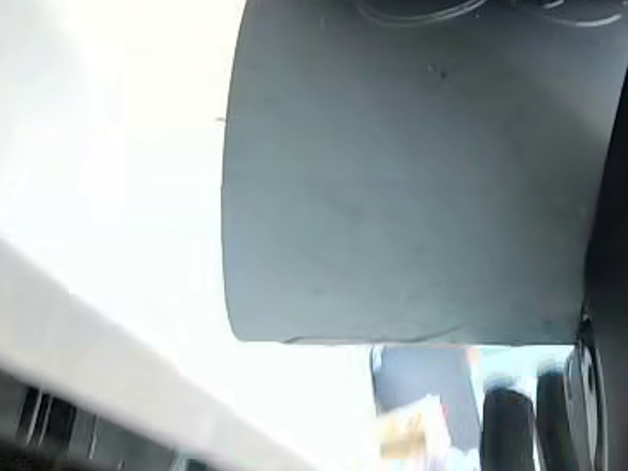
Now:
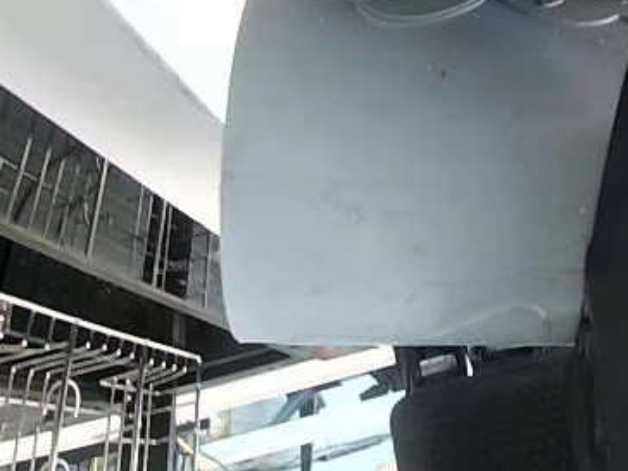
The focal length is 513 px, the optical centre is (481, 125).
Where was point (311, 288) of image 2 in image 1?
moved
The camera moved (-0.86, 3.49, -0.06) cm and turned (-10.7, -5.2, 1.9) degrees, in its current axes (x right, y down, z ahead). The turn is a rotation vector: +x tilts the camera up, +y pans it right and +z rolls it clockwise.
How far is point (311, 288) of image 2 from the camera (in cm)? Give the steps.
Match in image 1: it moved, so can't triangulate
Depth by eye ≈ 7.6 cm
